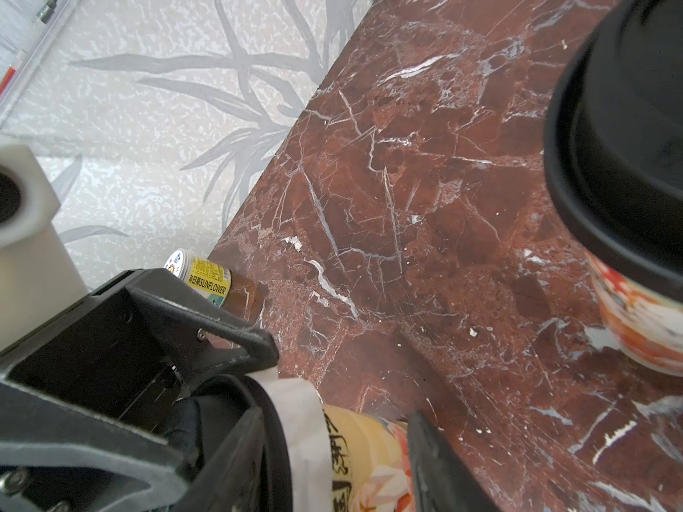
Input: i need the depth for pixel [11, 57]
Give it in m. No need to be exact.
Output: 0.38 m.
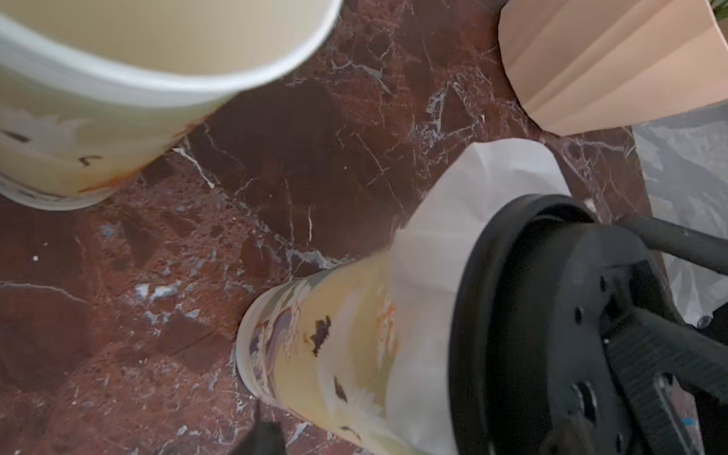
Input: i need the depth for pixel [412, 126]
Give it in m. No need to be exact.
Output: 0.35 m.
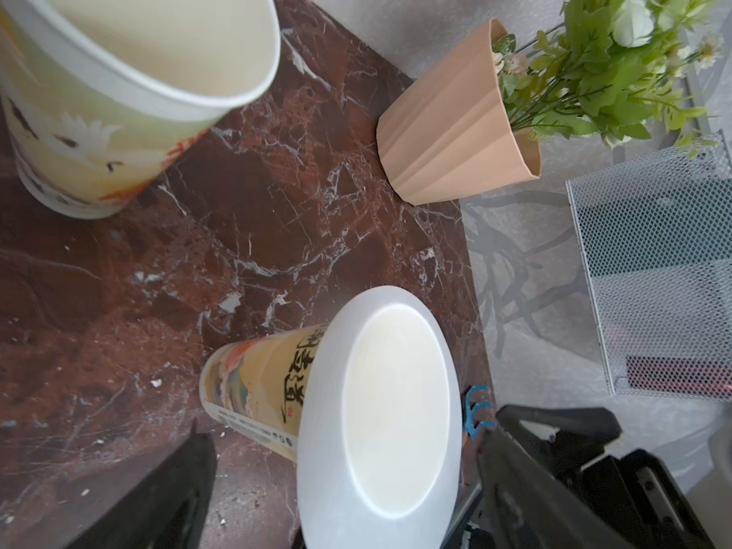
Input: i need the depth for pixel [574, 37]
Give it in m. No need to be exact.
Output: 0.33 m.
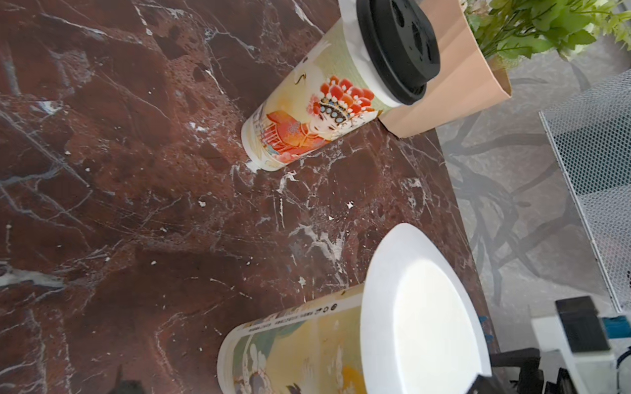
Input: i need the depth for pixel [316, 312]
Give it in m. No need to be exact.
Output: 0.19 m.
